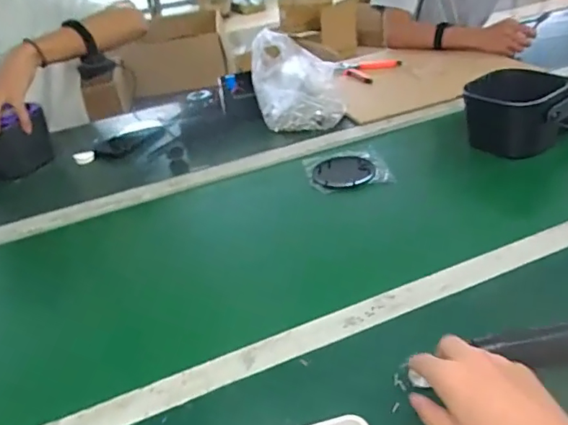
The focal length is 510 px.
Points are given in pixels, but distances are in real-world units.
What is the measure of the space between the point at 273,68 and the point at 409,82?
0.33m

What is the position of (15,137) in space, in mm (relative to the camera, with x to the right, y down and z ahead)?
(-481, -135, 946)

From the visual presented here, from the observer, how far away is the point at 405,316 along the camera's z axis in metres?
0.54

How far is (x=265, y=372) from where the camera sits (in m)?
0.51

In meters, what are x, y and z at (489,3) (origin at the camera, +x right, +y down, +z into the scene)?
(0.592, -0.603, 1.441)

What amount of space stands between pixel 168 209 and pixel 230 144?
0.21 metres

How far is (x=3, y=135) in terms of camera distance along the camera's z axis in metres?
0.92

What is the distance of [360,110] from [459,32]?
15.07 inches

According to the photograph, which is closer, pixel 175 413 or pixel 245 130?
pixel 175 413

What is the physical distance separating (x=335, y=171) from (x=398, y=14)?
0.70m

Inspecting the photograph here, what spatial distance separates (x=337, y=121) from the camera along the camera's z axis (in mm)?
989

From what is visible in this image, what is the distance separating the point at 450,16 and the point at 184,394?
1.31 meters

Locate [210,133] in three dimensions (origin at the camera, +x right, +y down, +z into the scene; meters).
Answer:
(-0.146, -0.157, 1.027)

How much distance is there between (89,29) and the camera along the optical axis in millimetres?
1012

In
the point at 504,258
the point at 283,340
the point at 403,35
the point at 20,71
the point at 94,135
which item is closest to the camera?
the point at 283,340

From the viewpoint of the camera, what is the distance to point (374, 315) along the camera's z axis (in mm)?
551

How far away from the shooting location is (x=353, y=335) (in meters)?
0.54

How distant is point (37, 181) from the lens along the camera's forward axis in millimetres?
986

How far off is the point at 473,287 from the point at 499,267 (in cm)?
5.0

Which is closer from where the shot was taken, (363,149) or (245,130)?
(363,149)

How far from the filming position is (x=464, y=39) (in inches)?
47.63

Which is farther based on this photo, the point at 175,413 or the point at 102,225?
the point at 102,225

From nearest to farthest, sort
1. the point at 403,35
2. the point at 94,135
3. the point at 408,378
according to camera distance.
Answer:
the point at 408,378 < the point at 94,135 < the point at 403,35
